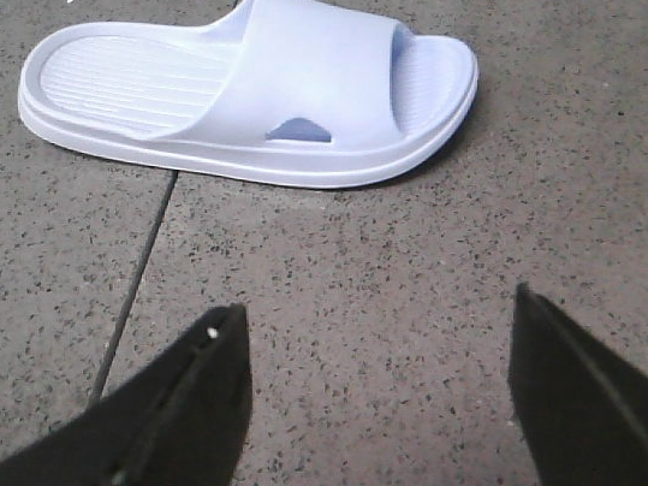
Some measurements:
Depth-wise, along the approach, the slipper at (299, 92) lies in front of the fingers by 7.1 inches.
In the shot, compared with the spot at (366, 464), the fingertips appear higher.
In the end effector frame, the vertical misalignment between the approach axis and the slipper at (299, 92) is 0.5 inches up.
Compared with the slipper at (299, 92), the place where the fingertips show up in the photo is lower.
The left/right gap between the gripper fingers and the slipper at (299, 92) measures 1.4 inches left.
